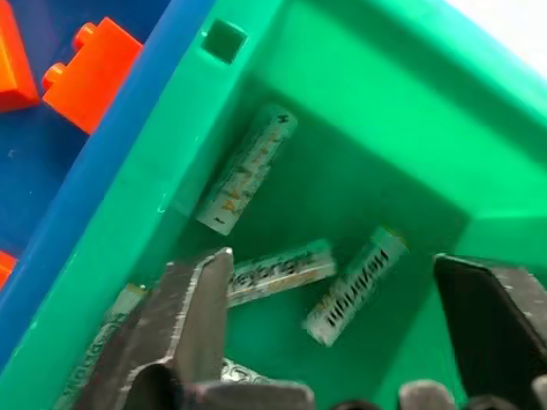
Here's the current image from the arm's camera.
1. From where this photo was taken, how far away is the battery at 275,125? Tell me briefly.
In camera coordinates, the battery at 275,125 has a depth of 0.169m.
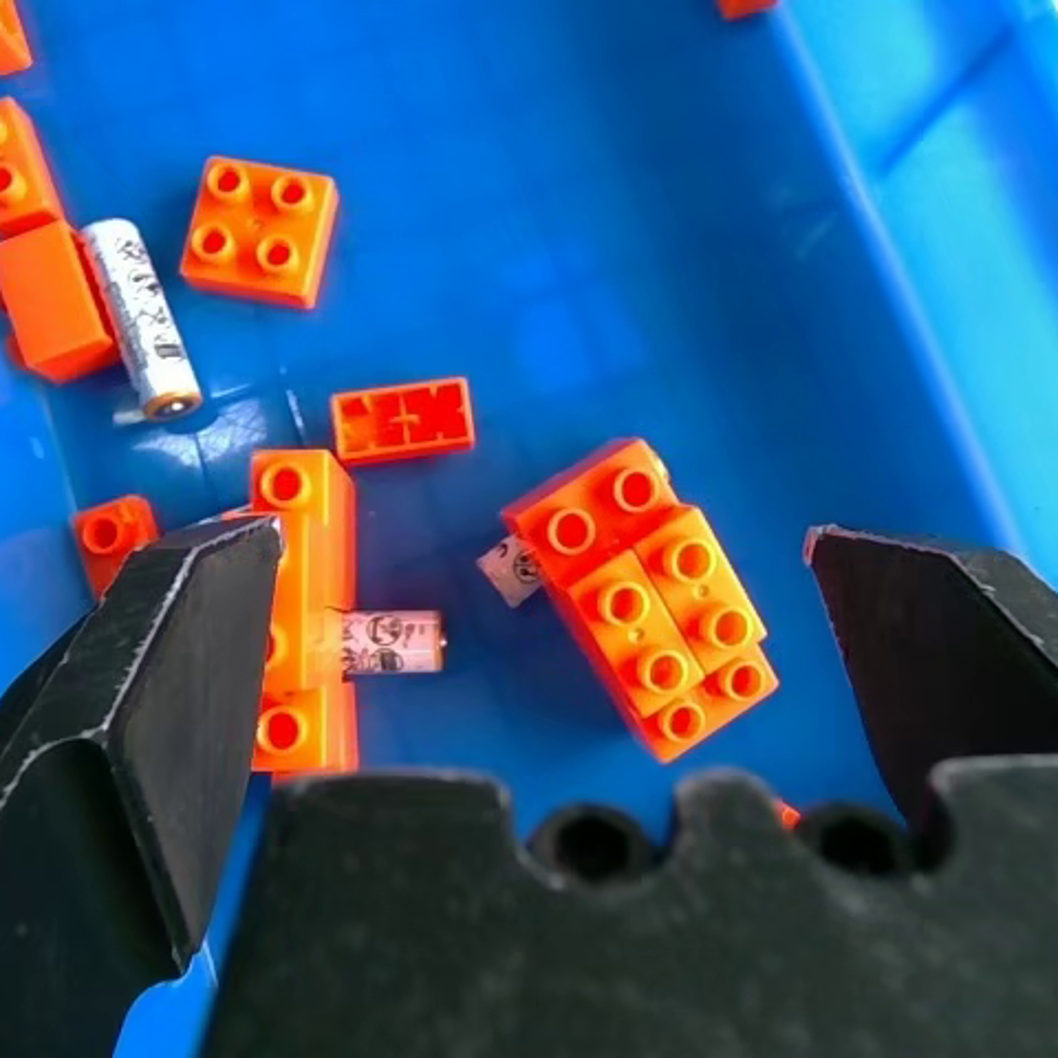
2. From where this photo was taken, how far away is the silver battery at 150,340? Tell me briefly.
In camera coordinates, the silver battery at 150,340 has a depth of 0.186m.
